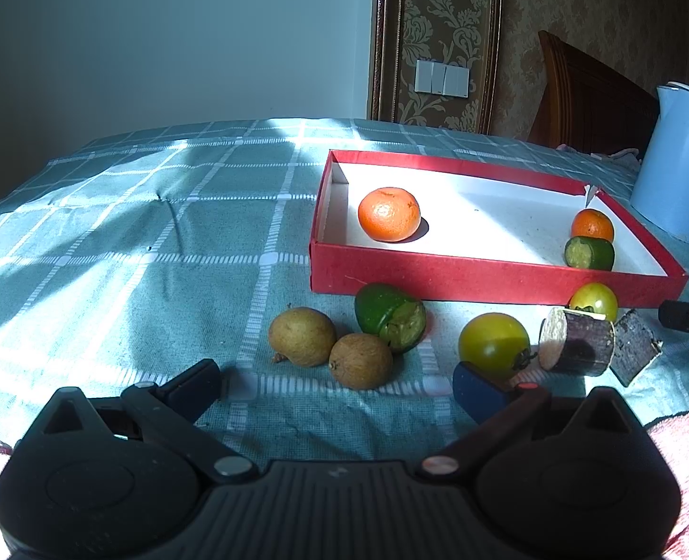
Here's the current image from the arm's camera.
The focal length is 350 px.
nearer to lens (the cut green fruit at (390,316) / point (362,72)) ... The cut green fruit at (390,316).
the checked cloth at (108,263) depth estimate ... 0.219 meters.
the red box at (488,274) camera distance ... 0.188 meters.
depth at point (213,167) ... 0.386 meters.
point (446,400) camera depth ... 0.147 meters.
